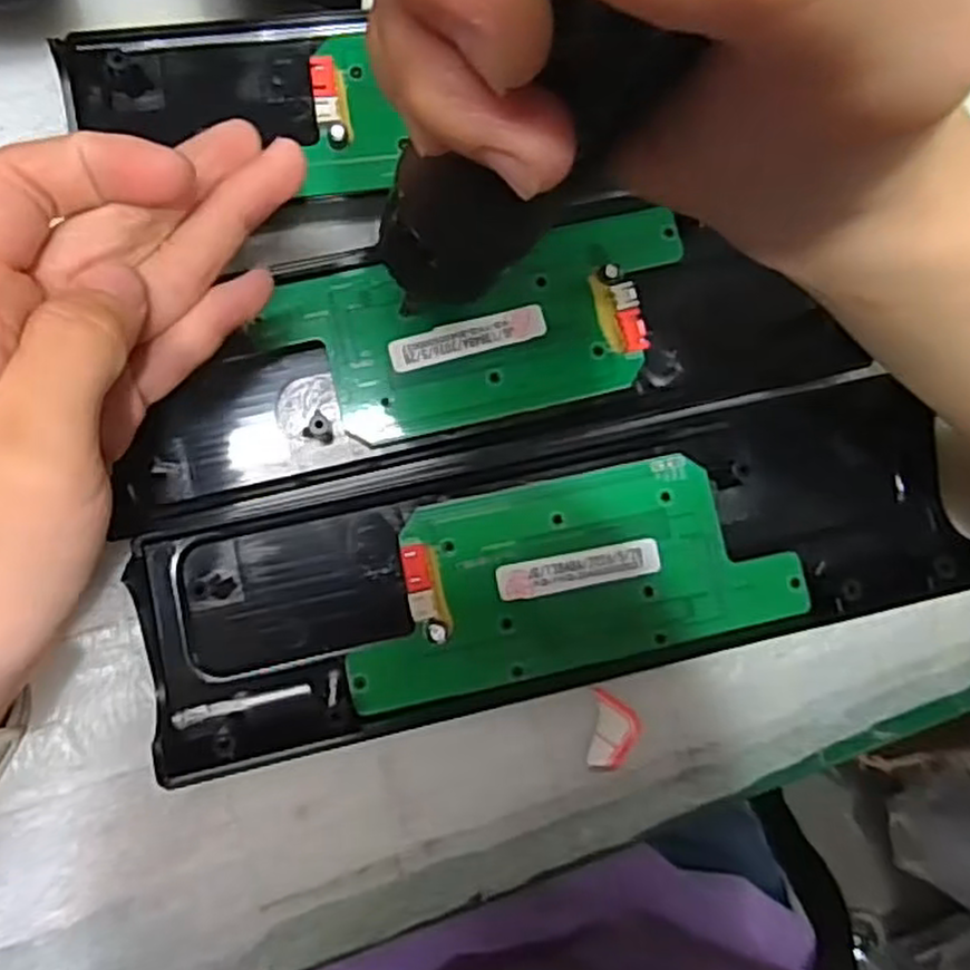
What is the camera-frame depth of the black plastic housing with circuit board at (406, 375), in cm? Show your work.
Opposite edges: (111, 525), (860, 355)
Actual span parallel to the image plane ≈ 23.6 cm
Span in the image = √((860 - 111)² + (525 - 355)²) = 768 px
Focal length ≈ 820 px
Depth = focal length × actual span / span in the image = 820 × 23.6 / 768 = 25.2 cm
